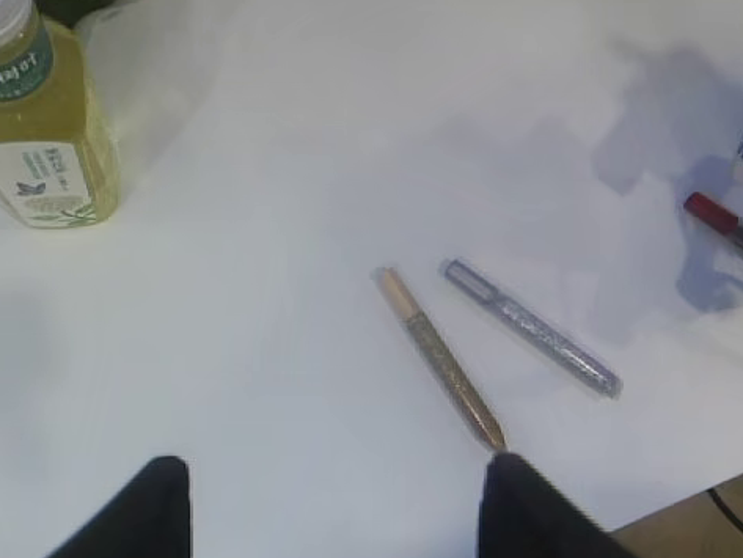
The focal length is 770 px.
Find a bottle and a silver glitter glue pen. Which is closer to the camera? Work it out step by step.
Bottle: pixel (16, 93), depth ≈ 30.5 cm
Silver glitter glue pen: pixel (550, 341), depth ≈ 47.1 cm
Comparison: 30.5 < 47.1
Closer to the camera: bottle
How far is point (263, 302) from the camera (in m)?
0.459
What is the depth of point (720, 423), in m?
0.486
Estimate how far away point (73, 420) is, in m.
0.430
